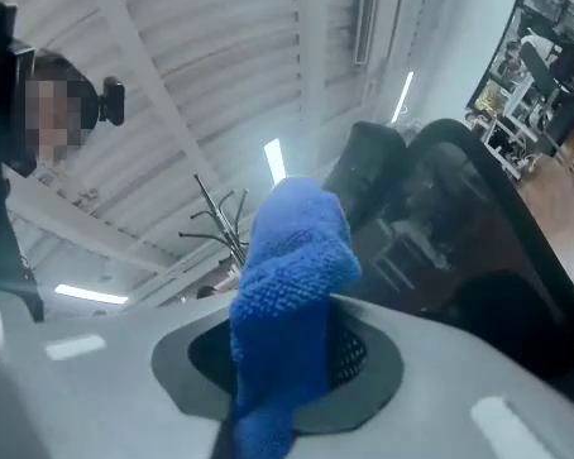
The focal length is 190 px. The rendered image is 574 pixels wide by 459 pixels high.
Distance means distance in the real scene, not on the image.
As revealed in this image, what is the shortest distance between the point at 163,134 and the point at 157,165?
373 millimetres

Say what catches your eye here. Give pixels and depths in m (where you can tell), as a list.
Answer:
- cloth (287, 267): 0.078 m
- coat rack (223, 215)
- chair (482, 243)

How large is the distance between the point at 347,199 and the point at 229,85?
72.95 inches

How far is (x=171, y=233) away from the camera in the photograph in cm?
272.8

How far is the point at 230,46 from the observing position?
1195 millimetres

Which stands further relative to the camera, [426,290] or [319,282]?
[426,290]

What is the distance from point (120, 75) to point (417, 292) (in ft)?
6.821

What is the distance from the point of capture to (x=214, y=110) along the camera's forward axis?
166.0cm

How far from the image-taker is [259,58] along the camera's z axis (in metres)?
1.442

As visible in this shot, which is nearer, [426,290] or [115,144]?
[426,290]

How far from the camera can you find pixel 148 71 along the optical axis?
87.9 centimetres

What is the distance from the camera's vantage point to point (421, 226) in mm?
343

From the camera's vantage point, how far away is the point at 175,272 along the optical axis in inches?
120.77

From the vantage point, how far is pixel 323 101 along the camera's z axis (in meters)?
2.146

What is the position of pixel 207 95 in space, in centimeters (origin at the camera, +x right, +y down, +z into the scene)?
(-77.5, -127.9, 148.5)

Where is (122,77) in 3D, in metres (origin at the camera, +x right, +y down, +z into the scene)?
(-1.297, -1.118, 0.896)

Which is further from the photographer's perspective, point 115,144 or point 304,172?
point 304,172

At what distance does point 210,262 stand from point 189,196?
142.5 centimetres
